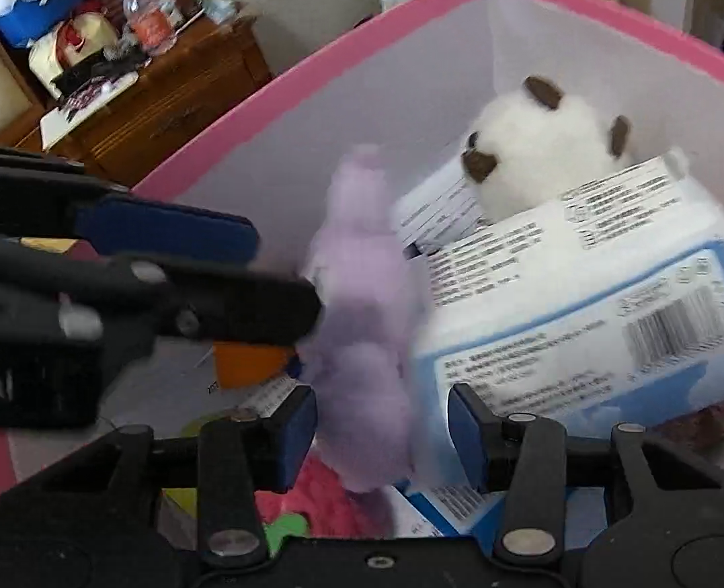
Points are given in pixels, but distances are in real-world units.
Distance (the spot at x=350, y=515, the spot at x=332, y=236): 101 millimetres
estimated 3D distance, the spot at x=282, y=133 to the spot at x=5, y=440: 160 millimetres
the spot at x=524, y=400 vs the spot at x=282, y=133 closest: The spot at x=524, y=400
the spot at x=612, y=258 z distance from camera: 161 millimetres
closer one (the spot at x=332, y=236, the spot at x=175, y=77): The spot at x=332, y=236
